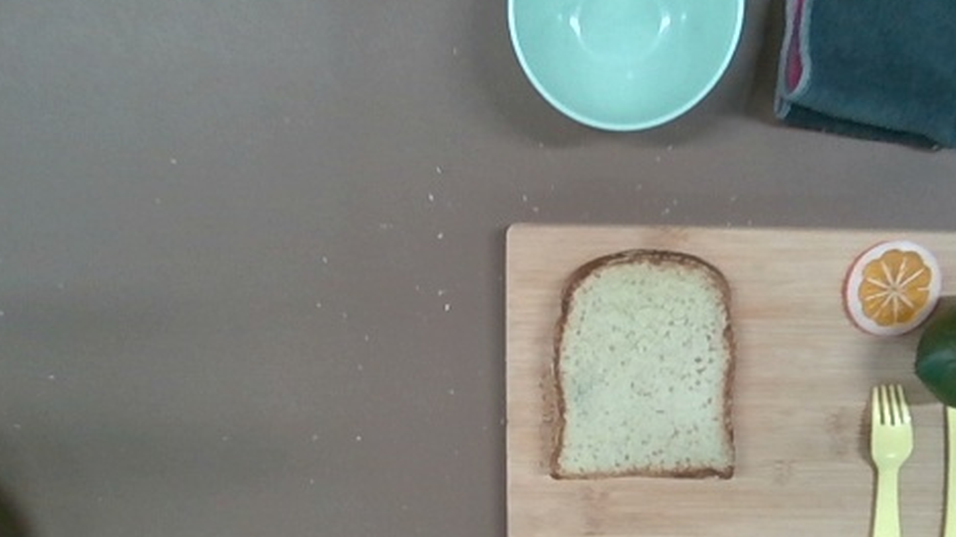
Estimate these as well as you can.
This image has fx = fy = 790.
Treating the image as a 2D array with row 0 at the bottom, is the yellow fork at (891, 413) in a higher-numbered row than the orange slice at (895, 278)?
no

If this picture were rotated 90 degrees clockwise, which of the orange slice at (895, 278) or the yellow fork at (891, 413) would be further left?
the yellow fork

